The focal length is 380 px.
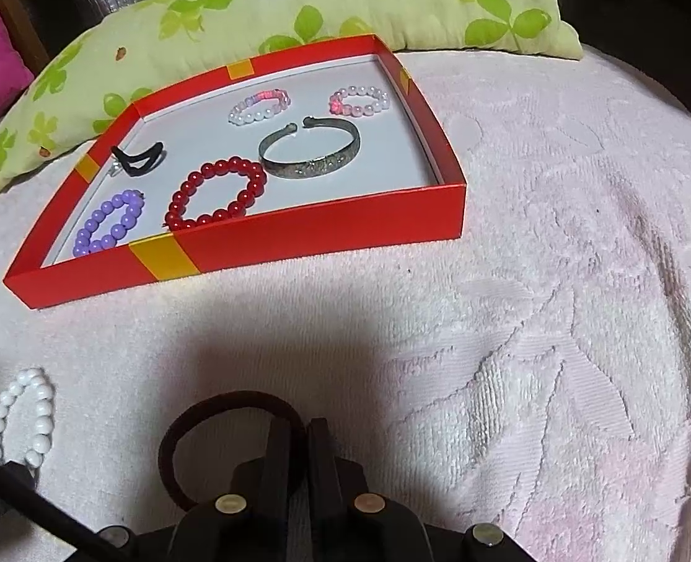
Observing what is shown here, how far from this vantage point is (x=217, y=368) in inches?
5.63

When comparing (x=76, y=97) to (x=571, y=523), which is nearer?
(x=571, y=523)

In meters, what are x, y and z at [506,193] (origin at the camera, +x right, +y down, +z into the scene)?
(0.088, -0.049, 0.192)

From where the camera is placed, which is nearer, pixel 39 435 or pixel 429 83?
pixel 39 435

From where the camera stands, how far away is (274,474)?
8.5cm

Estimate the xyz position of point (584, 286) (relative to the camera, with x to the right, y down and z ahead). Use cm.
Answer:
(10.8, -0.1, 14.7)

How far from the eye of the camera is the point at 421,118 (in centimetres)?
21.4

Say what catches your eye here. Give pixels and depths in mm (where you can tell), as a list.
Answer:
- red cardboard tray (306,240): 164 mm
- dark maroon elastic hair band (188,438)

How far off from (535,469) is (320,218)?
12.4 centimetres

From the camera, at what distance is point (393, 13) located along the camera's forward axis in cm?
32.9

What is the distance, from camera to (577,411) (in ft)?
0.37

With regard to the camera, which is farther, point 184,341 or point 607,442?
point 184,341

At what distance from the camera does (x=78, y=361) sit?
156 mm

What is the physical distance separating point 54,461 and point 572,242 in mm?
269

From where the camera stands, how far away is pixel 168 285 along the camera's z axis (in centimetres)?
17.7

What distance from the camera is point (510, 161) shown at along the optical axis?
0.695ft

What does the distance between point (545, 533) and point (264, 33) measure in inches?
17.48

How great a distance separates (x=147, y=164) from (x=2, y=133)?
439 mm
